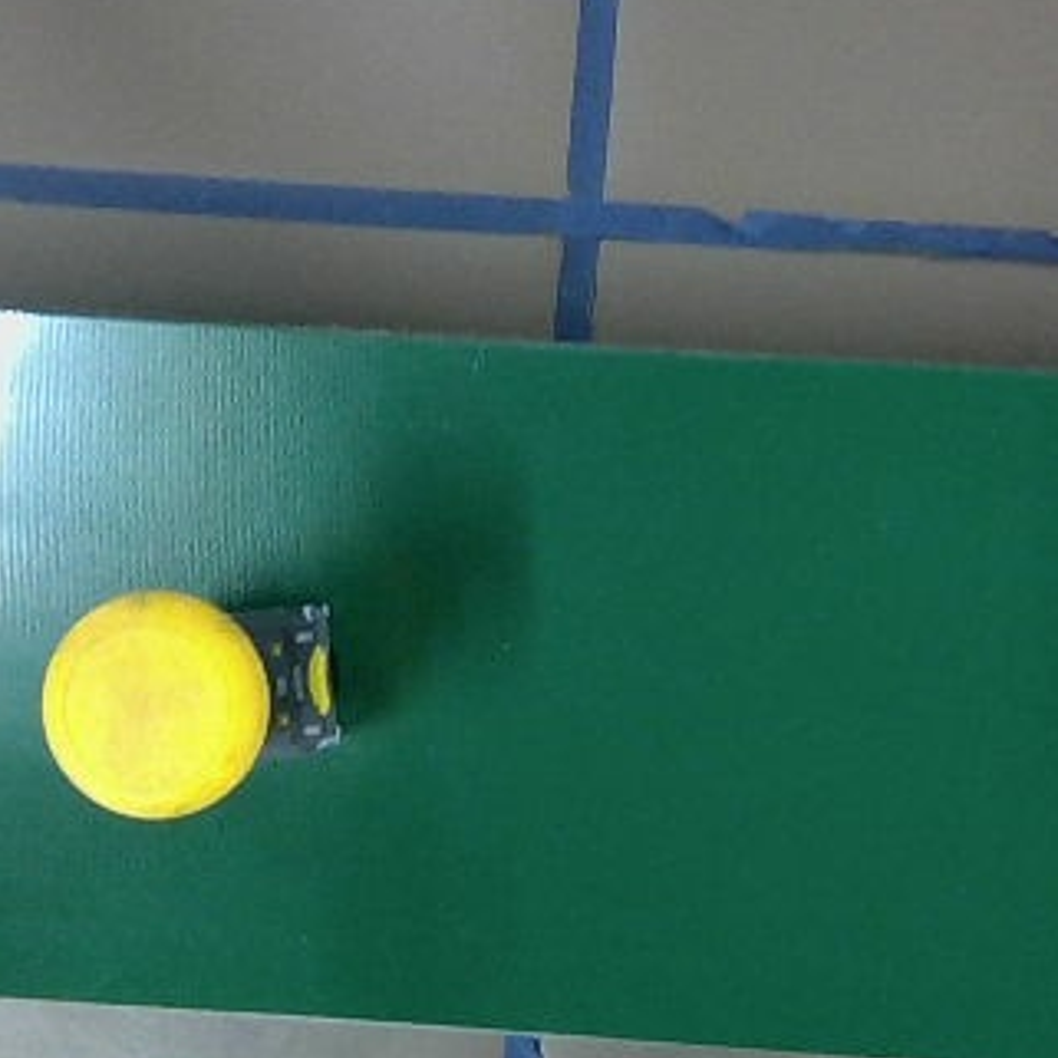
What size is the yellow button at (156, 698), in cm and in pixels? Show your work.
True span ≈ 4.3 cm
Edge pixels: (156, 591), (156, 819)
Span in the image = 819 − 591 = 228 px
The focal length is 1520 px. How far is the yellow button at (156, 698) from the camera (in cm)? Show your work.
Depth = focal length × true span / span in the image = 1520 × 4.3 / 228 = 28.7 cm
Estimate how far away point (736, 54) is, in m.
0.392
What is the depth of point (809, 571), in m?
0.326
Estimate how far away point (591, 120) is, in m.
0.393
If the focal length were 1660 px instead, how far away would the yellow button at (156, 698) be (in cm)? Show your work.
Depth = focal length × true span / span in the image = 1660 × 4.3 / 228 = 31.3 cm
